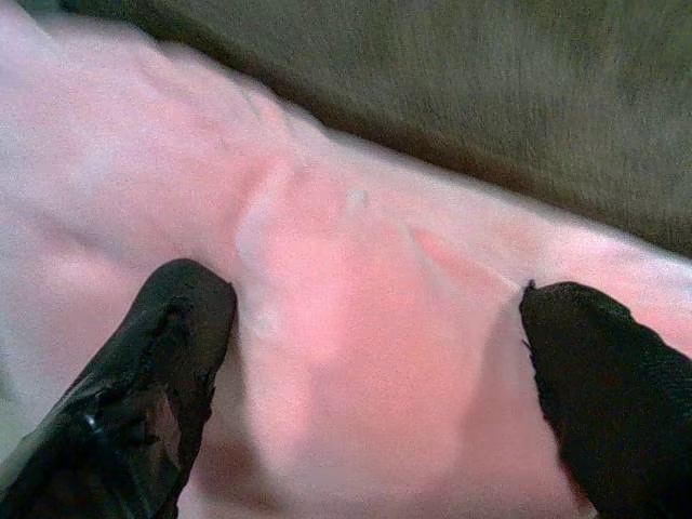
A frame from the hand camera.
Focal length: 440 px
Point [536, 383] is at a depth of 9.5 cm.
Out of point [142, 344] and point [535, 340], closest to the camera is point [142, 344].
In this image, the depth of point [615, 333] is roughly 7.7 cm.
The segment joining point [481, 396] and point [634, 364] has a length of 3.2 cm.
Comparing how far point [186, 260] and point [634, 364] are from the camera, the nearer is point [634, 364].
